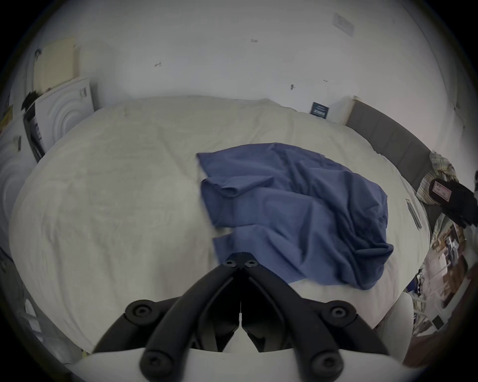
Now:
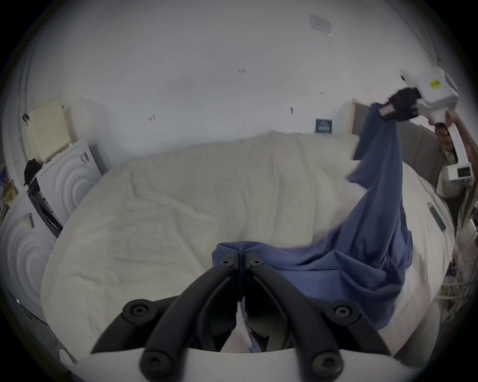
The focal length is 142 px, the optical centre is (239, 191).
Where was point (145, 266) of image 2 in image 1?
[115, 163]
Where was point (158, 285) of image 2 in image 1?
[122, 175]
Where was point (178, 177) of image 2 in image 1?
[170, 110]
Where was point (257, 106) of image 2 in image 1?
[260, 75]
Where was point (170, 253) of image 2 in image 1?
[144, 153]
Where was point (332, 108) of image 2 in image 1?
[332, 98]
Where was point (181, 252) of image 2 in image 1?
[155, 152]
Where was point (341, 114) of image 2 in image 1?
[340, 105]
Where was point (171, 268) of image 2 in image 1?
[140, 163]
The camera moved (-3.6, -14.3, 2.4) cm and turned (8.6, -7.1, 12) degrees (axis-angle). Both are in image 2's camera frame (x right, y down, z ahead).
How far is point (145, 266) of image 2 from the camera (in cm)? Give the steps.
In image 1: (115, 163)
Lens distortion: too large to triangulate
Depth ~ 24.9 cm
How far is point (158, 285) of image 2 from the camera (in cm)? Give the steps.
In image 1: (122, 175)
Lens distortion: too large to triangulate
Depth ~ 21.9 cm
